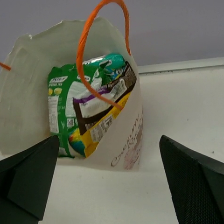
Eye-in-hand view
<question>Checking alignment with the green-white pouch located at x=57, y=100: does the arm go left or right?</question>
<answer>left</answer>
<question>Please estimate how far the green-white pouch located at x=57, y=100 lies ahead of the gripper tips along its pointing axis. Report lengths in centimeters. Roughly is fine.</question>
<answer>12</answer>
